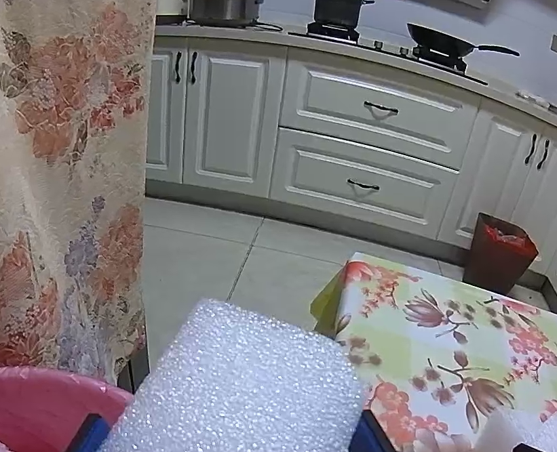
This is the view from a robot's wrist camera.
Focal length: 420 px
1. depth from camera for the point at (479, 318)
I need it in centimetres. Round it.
The distance from the camera to the point at (479, 318) is 43 centimetres.
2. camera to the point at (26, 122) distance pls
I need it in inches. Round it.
The point at (26, 122) appears at a camera distance of 11 inches.
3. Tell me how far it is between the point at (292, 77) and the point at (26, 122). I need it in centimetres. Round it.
The distance of the point at (292, 77) from the point at (26, 122) is about 137 centimetres.
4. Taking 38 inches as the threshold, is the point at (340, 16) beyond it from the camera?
yes
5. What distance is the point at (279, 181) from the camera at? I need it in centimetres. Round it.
The point at (279, 181) lies at roughly 173 centimetres from the camera.
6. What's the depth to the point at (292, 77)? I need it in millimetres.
The estimated depth of the point at (292, 77) from the camera is 1532 millimetres.
